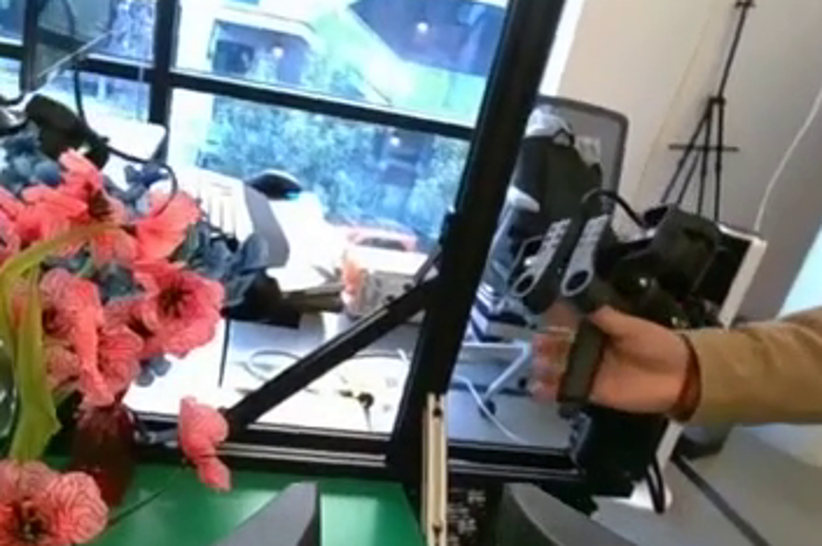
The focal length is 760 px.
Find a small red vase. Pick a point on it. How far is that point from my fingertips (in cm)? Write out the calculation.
Where the fingertips would meet: at (413, 520), depth ≈ 11.0 cm
Small red vase: at (106, 423), depth ≈ 68.5 cm
Forward = object depth - fingertip depth = 68.5 - 11.0 = 57.5 cm
Right of the fingertips ≈ -22.5 cm
Down from the fingertips ≈ 1.3 cm
Straight-line distance = √(forward² + right² + down²) = √(57.5² + (-22.5)² + 1.3²) = 61.8 cm
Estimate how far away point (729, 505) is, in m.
2.782
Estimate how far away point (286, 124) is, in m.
3.478
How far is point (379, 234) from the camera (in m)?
3.818
